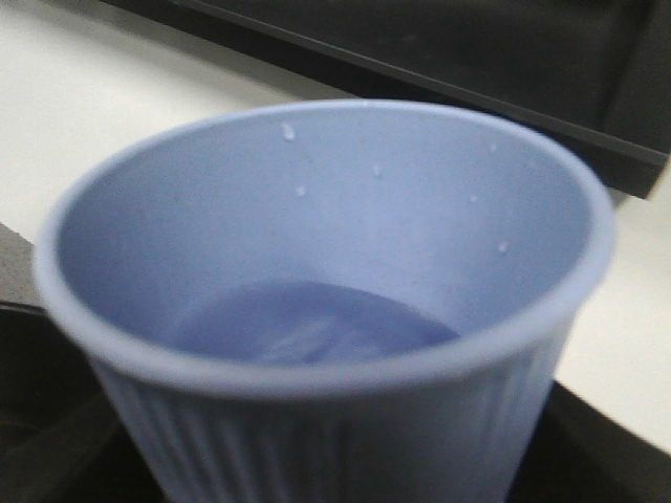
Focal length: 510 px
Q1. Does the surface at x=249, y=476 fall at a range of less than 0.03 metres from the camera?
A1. Nope.

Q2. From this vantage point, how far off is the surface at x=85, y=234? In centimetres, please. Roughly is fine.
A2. 9 centimetres.

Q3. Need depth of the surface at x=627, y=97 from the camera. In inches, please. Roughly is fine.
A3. 10 inches.

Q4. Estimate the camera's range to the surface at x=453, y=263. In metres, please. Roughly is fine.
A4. 0.12 metres.

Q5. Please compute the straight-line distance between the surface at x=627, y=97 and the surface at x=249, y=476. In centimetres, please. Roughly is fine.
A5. 26 centimetres.

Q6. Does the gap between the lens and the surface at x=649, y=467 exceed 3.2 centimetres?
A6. Yep.

